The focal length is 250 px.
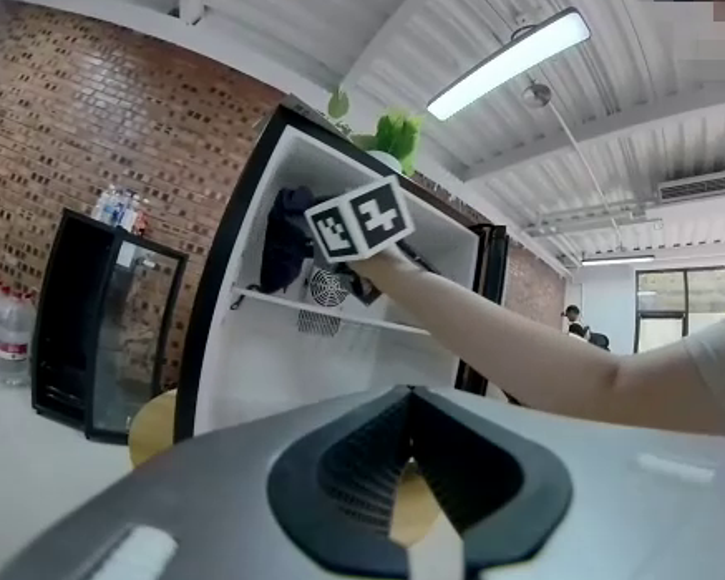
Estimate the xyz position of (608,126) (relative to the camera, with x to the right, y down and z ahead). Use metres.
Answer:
(1.913, -1.289, 1.173)

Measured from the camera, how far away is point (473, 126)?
1.976m

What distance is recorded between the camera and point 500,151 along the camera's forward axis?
2.172 metres

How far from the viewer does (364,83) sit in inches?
72.32

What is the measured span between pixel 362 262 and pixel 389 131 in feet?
1.030

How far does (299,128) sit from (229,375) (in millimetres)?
414

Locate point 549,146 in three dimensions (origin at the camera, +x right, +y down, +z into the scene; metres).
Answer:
(1.685, -1.310, 1.687)

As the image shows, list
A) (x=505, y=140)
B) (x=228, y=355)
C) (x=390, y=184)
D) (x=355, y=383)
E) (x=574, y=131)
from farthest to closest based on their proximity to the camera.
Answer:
(x=505, y=140)
(x=574, y=131)
(x=355, y=383)
(x=228, y=355)
(x=390, y=184)

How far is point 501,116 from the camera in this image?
5.681 feet

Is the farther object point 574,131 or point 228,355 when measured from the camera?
point 574,131

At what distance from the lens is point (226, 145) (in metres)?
1.573

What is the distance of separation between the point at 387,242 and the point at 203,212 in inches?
69.88

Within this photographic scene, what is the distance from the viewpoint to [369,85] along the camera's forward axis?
6.054 ft

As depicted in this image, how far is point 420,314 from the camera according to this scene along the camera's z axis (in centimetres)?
27.8

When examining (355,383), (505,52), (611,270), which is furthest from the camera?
(611,270)

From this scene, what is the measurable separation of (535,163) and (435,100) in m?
1.286

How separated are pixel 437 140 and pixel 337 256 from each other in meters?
2.688

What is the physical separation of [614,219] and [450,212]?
3376mm

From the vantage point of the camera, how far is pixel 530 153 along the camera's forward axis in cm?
188.2

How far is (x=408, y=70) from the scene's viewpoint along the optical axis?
62.24 inches

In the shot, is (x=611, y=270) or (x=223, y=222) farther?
(x=611, y=270)

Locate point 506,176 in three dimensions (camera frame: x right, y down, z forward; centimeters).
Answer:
(165.1, -131.8, 243.1)

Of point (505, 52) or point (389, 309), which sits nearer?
point (389, 309)
